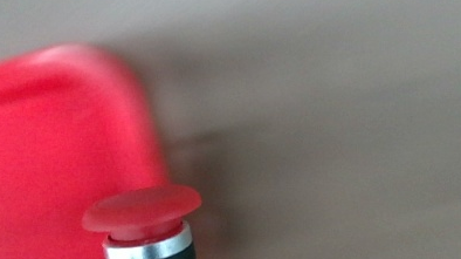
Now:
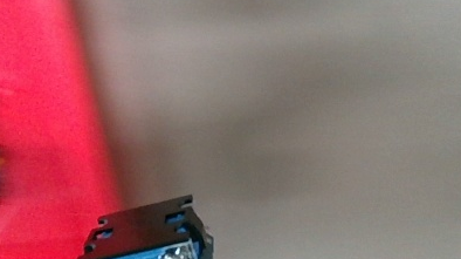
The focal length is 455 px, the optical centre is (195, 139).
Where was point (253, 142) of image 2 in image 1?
[324, 233]
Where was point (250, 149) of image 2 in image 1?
[322, 239]
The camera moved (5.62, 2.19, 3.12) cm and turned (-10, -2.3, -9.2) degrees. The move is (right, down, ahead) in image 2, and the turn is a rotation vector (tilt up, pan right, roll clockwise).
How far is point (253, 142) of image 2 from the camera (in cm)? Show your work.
Same point in image 1: (324, 233)
Lens distortion: small
Without the rotation = (324, 233) rotated by (10, 2.3, 9.2) degrees = (330, 174)
Shift in x = 330 - 253 = 77 px
Pixels from centre = 330 - 195 = 135 px
Depth = (focal length * move right - pixels from centre * move ahead) / shift = (455 * 5.62 - 135 * 3.12) / 77 = (2557.1 - 421.2) / 77 = 2135.9 / 77 = 27.7 cm
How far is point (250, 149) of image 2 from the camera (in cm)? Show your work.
Same point in image 1: (322, 239)
Lens distortion: small
Without the rotation = (322, 239) rotated by (10, 2.3, 9.2) degrees = (327, 179)
Shift in x = 327 - 250 = 77 px
Pixels from centre = 327 - 195 = 132 px
Depth = (focal length * move right - pixels from centre * move ahead) / shift = (455 * 5.62 - 132 * 3.12) / 77 = (2557.1 - 411.84) / 77 = 2145.26 / 77 = 27.9 cm
